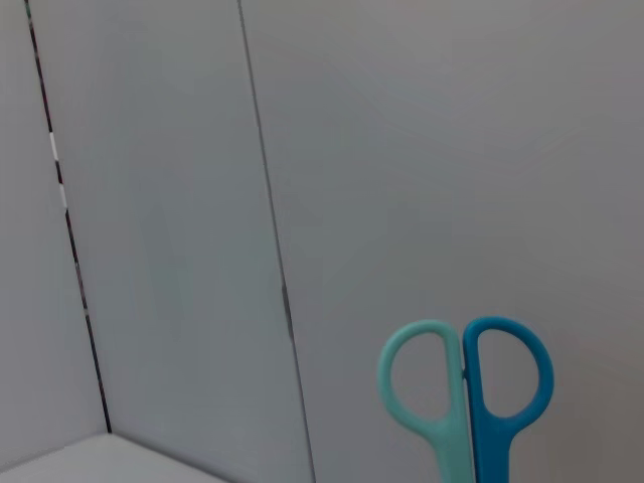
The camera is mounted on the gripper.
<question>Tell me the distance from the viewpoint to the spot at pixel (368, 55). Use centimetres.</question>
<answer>40.1 centimetres</answer>
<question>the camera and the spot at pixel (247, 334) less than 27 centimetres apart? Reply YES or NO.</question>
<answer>NO</answer>
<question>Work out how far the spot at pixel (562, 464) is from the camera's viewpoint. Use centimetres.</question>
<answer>36.0 centimetres</answer>
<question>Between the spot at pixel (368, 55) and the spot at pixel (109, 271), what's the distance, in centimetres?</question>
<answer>46.7 centimetres</answer>
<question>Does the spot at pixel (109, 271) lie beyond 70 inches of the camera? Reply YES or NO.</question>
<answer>NO</answer>
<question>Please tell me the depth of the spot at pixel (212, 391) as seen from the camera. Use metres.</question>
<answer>0.624 metres</answer>
